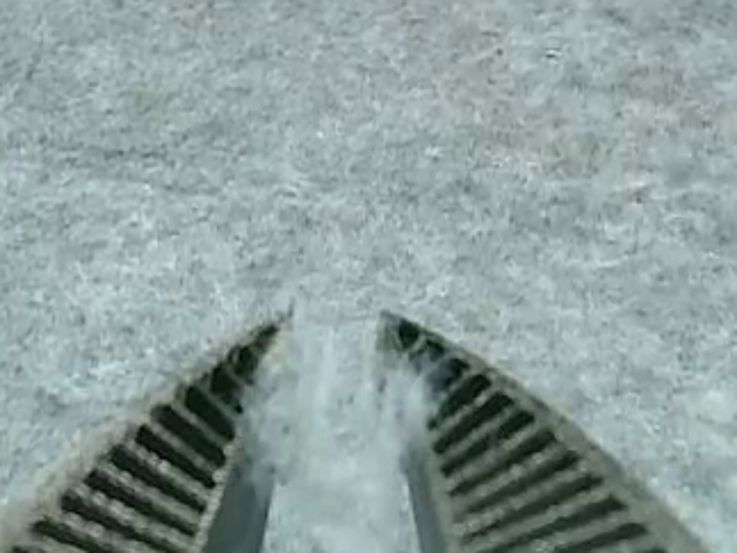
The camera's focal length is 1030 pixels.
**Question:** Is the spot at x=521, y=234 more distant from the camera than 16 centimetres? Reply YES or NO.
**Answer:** YES

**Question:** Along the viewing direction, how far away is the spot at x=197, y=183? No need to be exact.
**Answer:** 23 centimetres, roughly.

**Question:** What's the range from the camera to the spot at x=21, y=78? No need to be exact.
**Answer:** The spot at x=21, y=78 sits about 26 centimetres away.

